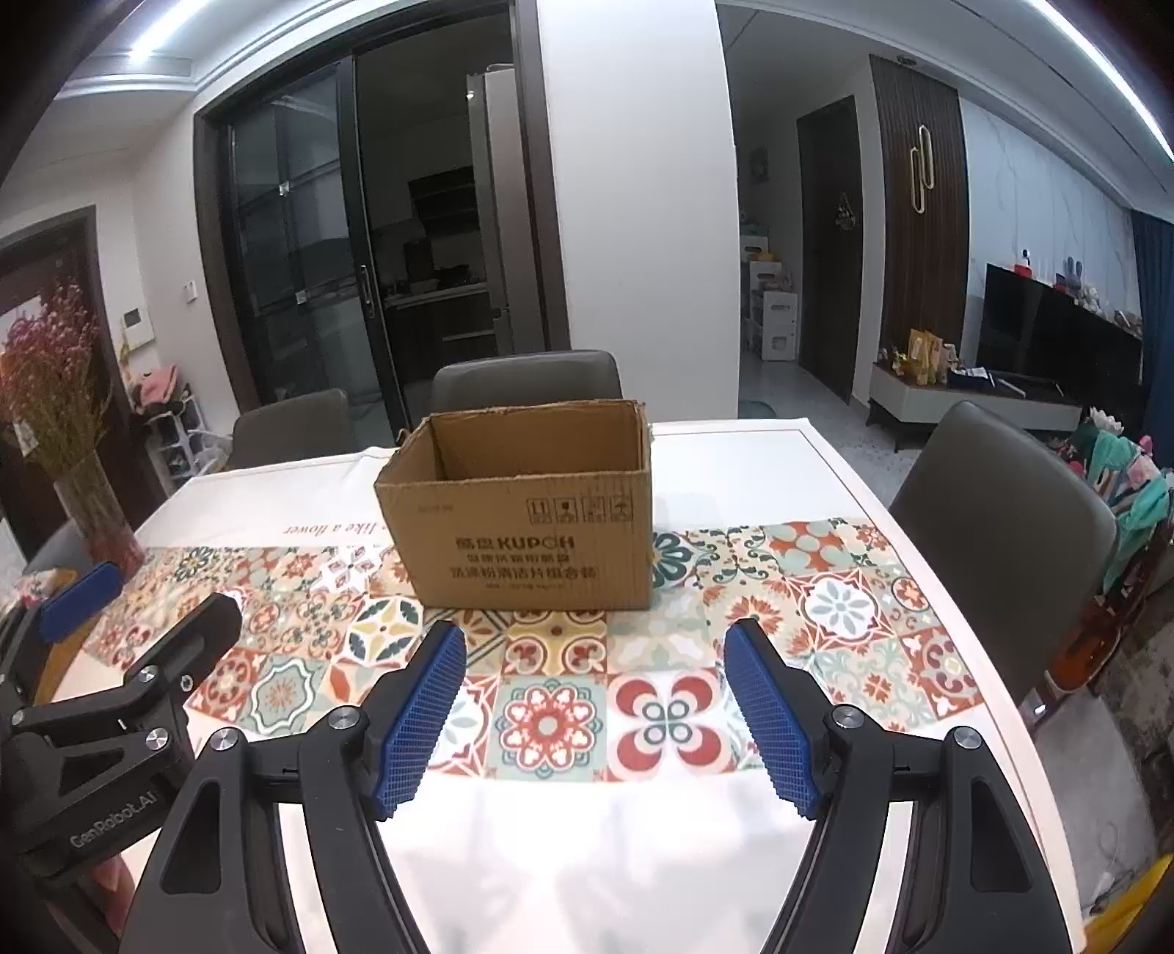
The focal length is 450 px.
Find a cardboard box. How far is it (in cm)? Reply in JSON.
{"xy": [507, 508], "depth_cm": 35.4}
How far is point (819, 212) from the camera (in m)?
2.54
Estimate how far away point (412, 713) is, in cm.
8.3
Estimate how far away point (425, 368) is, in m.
3.45
